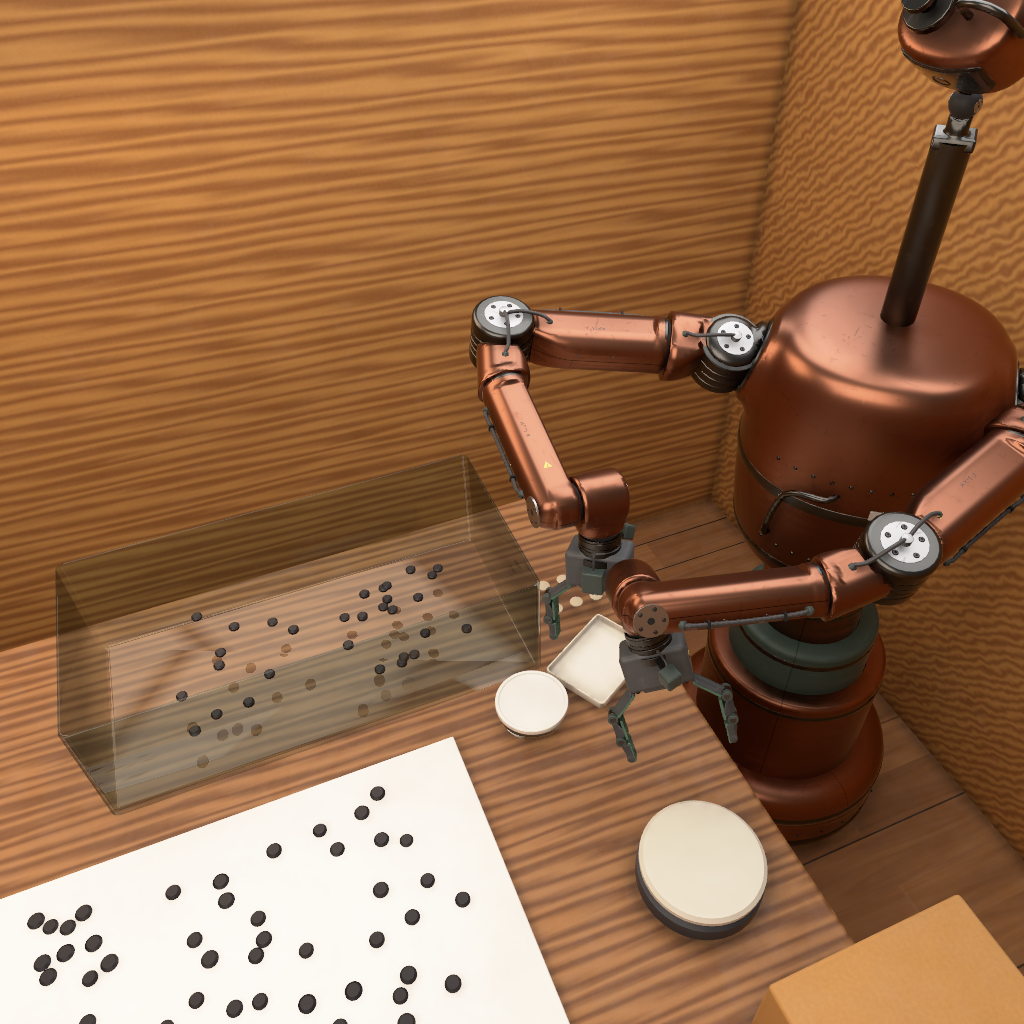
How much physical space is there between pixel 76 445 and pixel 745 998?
171.4 centimetres

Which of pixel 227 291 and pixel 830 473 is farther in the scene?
pixel 227 291

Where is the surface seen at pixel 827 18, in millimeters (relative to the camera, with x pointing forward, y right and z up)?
(1854, 677, 1059)

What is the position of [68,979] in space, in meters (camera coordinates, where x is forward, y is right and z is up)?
(1.152, -0.591, -0.623)

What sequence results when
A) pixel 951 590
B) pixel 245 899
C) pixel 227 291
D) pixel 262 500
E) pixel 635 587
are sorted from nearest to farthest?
1. pixel 635 587
2. pixel 245 899
3. pixel 227 291
4. pixel 951 590
5. pixel 262 500

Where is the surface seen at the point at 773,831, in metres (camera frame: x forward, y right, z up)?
(1.283, 0.388, -0.474)

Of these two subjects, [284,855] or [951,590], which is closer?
[284,855]

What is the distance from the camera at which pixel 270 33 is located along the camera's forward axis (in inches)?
62.20

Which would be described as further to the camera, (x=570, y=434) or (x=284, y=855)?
(x=570, y=434)

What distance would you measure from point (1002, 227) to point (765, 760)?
117.8cm

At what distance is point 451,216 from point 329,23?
0.461 m

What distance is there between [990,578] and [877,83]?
1.064m

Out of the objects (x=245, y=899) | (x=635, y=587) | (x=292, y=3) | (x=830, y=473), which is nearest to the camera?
(x=635, y=587)

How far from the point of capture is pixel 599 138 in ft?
6.413

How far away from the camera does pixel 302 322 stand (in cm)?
196.5

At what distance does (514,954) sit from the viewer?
3.802 feet

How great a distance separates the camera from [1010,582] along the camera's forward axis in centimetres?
181.2

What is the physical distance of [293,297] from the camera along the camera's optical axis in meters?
1.919

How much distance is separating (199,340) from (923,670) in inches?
74.57

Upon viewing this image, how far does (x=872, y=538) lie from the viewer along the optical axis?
1135mm

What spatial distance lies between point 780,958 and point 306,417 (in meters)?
1.544

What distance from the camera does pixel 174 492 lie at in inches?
83.54

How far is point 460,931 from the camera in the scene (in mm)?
1183
